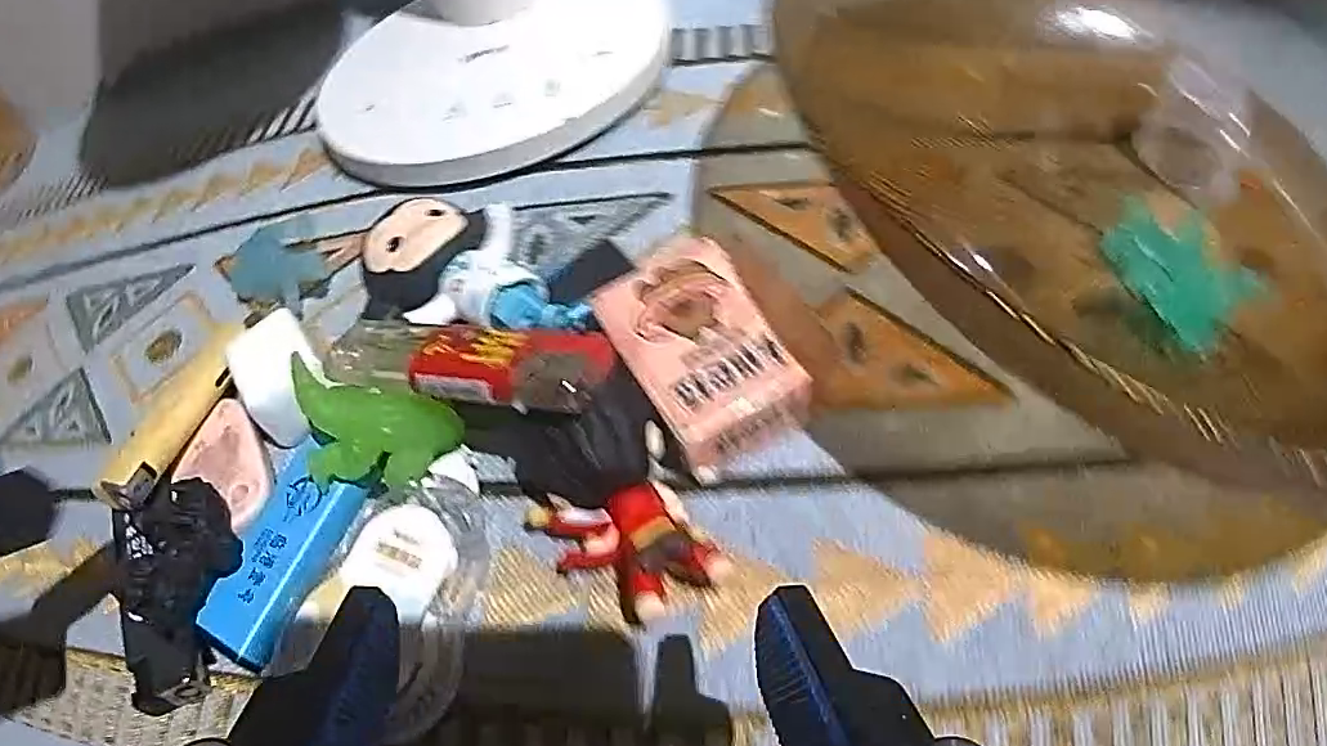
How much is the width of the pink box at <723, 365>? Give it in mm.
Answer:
36 mm
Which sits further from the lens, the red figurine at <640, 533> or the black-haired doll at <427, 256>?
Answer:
The black-haired doll
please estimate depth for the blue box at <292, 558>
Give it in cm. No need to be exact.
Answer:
20 cm
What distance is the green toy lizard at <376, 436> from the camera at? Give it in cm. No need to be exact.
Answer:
20 cm
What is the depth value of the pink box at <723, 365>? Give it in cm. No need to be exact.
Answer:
19 cm
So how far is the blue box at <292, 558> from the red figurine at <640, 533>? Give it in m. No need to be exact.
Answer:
0.09 m
